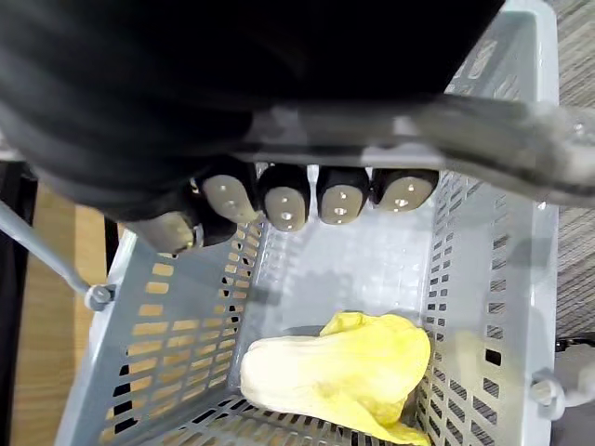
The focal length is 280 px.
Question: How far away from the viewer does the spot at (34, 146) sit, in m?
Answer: 0.05

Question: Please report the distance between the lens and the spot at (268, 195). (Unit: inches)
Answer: 3

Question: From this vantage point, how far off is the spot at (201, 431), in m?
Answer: 0.23

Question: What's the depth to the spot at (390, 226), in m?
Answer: 0.33

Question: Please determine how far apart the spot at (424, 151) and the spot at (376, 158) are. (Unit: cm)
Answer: 1

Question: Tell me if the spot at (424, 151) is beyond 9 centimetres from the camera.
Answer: No.

